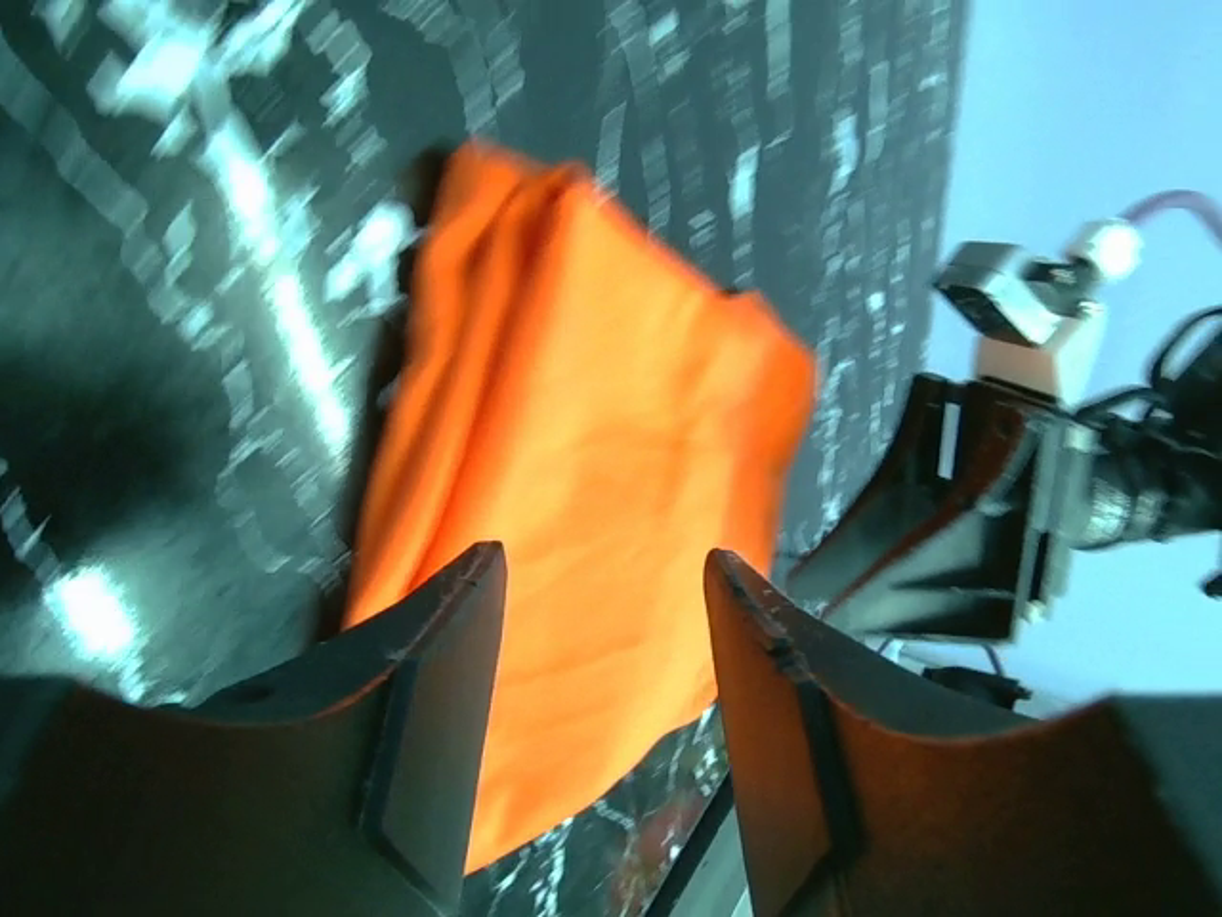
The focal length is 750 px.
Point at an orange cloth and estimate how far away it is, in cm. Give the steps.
Location: (573, 421)
Endpoints: (499, 857), (637, 226)
Span in pixels = √((637 − 499)² + (857 − 226)²) = 646 px
Actual span ≈ 19.4 cm
Distance from the camera = focal length × actual span ÷ span in pixels = 750 × 19.4 ÷ 646 = 22.5 cm
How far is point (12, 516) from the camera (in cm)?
12.4
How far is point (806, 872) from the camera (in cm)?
7.4
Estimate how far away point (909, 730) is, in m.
0.06
